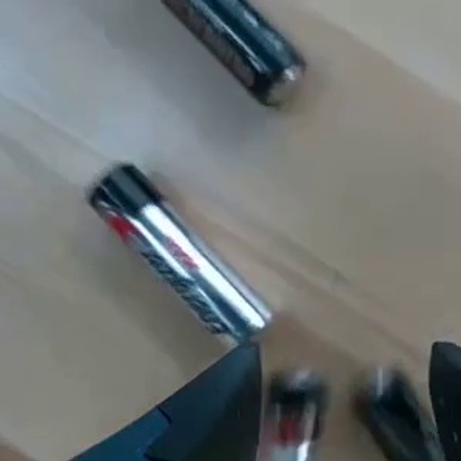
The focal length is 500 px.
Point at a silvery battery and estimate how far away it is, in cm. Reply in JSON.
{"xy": [130, 205], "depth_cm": 11.2}
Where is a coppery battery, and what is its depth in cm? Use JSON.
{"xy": [232, 30], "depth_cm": 10.8}
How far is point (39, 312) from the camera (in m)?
0.130
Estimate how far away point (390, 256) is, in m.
0.118
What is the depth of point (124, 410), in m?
0.130
